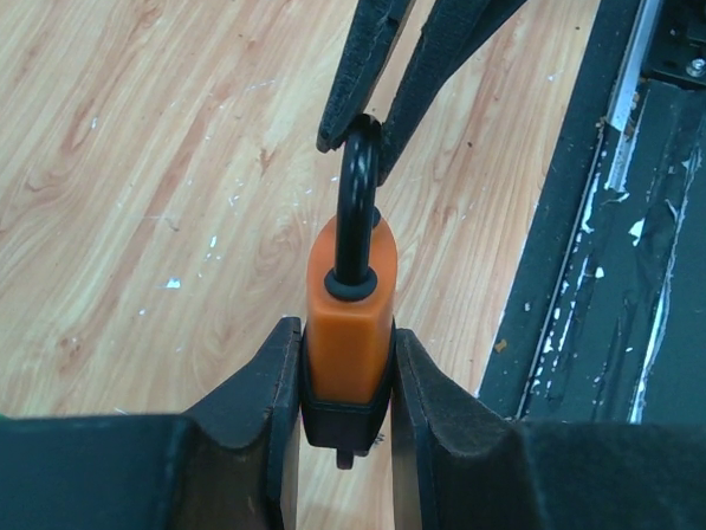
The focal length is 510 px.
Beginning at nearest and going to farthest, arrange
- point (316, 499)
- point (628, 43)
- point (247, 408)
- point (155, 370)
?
point (247, 408) < point (316, 499) < point (155, 370) < point (628, 43)

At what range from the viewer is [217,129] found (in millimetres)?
405

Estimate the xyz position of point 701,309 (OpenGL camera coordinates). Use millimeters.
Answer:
(230, -29, -331)

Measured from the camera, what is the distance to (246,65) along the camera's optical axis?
423mm

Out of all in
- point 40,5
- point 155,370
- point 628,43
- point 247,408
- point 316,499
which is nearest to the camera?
point 247,408

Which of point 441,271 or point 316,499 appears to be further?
point 441,271

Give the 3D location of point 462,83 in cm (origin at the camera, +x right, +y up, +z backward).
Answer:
(8.7, 14.3, -40.3)

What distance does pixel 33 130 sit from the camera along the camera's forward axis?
16.43 inches

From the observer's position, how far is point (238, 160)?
395 mm

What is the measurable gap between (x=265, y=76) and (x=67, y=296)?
228mm

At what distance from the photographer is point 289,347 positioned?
0.392 ft

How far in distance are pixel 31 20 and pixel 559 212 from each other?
0.480 meters

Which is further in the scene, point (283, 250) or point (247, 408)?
point (283, 250)

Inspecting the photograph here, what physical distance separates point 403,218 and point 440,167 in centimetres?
5.0

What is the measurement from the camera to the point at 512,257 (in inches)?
14.00

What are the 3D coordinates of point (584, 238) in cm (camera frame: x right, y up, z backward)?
(16.4, 1.9, -35.7)

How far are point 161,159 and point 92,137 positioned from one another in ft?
0.209

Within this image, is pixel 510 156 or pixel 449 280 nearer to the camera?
pixel 449 280

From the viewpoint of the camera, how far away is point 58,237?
1.265 ft

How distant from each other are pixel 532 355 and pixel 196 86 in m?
0.332

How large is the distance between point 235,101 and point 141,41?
109 mm

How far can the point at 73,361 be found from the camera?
35.4 centimetres

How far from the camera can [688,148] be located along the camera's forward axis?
1.213ft
